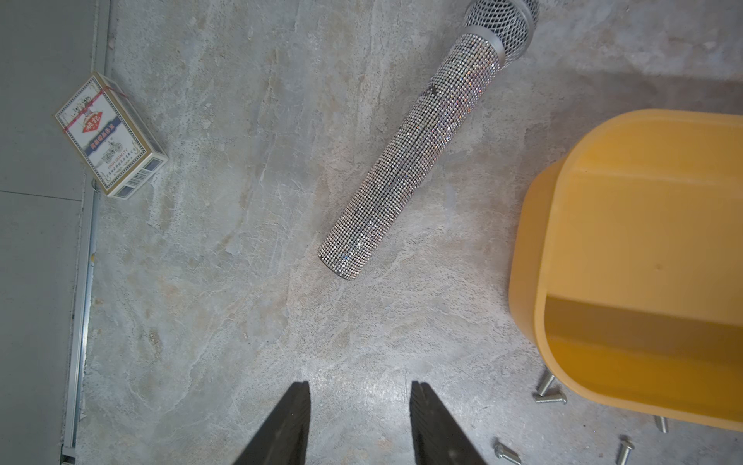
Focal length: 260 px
Q: Do I correct left or right to get aligned with the glittery microphone?
A: right
Q: fingertips to the yellow storage box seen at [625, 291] under 350 millimetres?
A: Yes
Q: How far away along the pointing direction is the glittery microphone from the gripper fingertips? (Unit: millimetres) No need to be exact. Just the number.
A: 149
Q: In the wrist cam view, is the glittery microphone up or down from where the gripper points, and by how much? (Unit: millimetres) No need to be exact. Just the number. Positive means down.
A: -122
